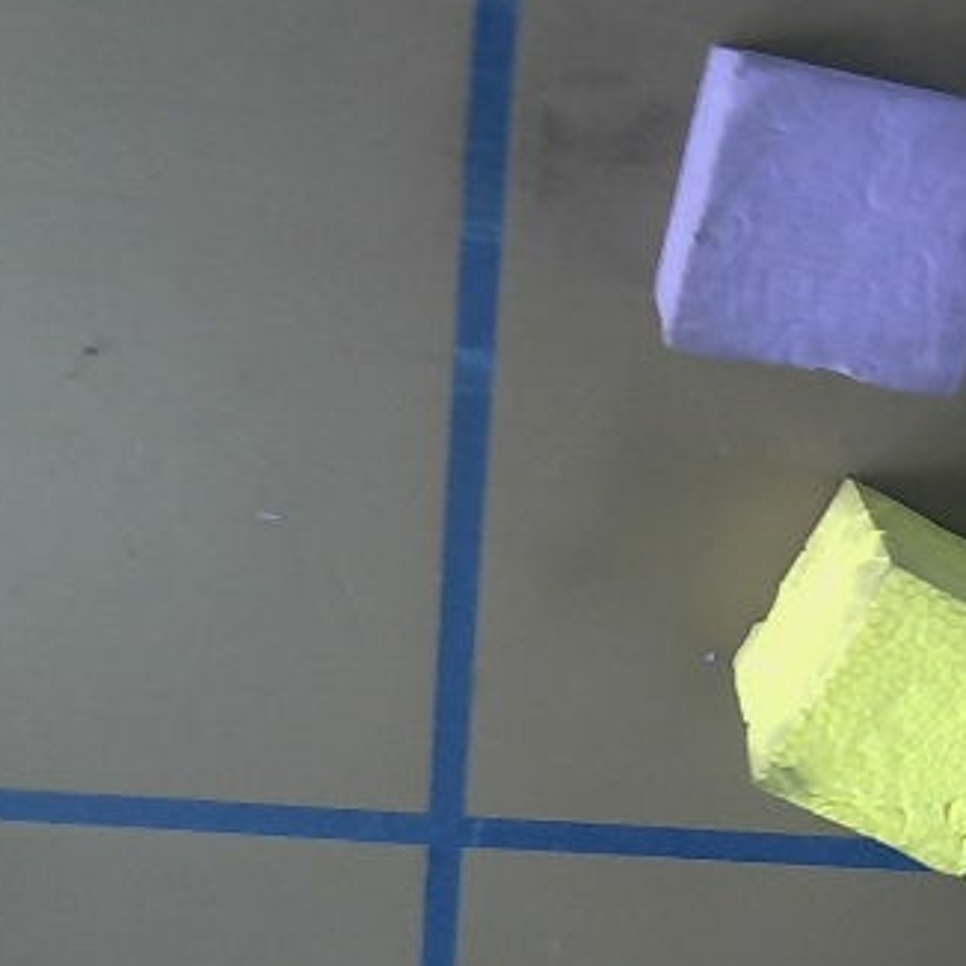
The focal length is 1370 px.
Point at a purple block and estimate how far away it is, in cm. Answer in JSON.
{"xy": [843, 217], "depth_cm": 27.5}
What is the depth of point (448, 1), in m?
0.314
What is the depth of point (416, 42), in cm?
31.7
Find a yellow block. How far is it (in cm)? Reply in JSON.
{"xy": [917, 680], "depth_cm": 30.5}
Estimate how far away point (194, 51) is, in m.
0.316
